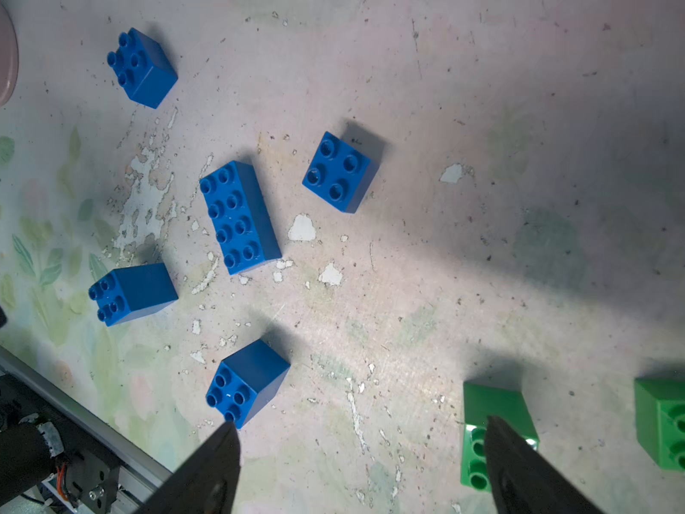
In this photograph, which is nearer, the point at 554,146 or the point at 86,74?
the point at 554,146

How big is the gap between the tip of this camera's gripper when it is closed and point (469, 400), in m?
0.090

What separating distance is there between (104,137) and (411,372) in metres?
0.314

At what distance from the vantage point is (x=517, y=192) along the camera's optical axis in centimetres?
15.1

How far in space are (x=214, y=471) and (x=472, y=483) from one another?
118 mm

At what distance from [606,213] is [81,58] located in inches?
15.97

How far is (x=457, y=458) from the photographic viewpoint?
174 millimetres

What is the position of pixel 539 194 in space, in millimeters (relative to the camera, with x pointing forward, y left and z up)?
(147, -103, 30)

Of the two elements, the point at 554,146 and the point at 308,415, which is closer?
the point at 554,146

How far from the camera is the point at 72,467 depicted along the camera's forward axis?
311mm

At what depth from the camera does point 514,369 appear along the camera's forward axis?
0.158 metres

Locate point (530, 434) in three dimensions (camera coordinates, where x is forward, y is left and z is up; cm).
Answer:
(12.6, -8.6, -7.5)

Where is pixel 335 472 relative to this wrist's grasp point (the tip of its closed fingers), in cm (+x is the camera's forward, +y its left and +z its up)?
(11.4, 1.0, -9.4)

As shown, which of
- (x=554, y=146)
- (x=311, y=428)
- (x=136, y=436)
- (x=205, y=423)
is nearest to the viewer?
(x=554, y=146)

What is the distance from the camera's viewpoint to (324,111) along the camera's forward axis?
187mm

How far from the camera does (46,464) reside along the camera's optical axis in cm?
30.4

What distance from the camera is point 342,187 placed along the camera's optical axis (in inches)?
6.39

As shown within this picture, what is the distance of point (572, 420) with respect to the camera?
5.89 inches

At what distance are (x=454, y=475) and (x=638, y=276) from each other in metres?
0.147

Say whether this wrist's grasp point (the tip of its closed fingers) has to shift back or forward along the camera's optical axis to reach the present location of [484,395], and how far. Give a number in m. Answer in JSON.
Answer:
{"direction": "forward", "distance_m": 0.061}

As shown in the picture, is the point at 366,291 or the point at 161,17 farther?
the point at 161,17

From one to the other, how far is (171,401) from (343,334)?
0.185 meters

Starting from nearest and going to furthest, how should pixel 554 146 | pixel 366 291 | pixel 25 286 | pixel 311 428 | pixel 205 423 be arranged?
pixel 554 146, pixel 366 291, pixel 311 428, pixel 205 423, pixel 25 286

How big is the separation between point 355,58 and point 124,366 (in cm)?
32.0

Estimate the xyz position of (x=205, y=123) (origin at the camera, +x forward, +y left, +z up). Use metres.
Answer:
(0.224, 0.102, 0.093)

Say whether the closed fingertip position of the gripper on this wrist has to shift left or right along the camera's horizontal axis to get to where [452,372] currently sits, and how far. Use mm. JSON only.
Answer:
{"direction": "right", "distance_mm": 63}

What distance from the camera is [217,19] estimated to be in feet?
0.694
